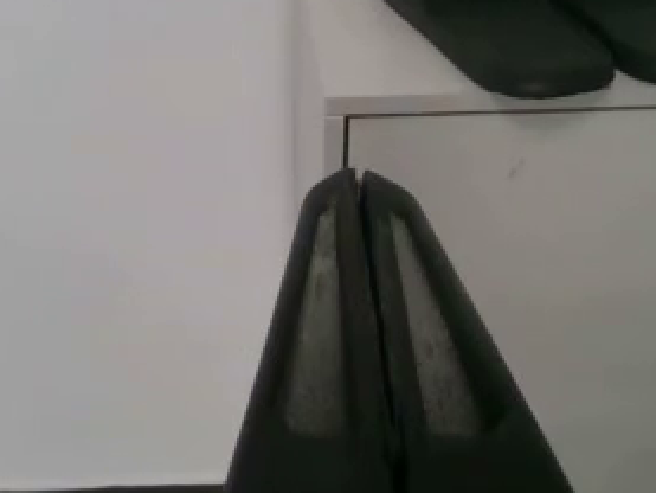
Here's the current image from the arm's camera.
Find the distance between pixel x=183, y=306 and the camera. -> 72.5 centimeters
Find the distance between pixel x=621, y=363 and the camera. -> 44.0 centimeters
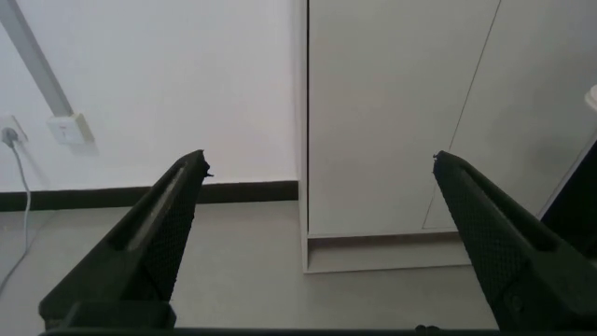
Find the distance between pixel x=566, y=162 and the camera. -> 49.9 centimeters
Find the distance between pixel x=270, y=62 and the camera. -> 63.0 centimeters
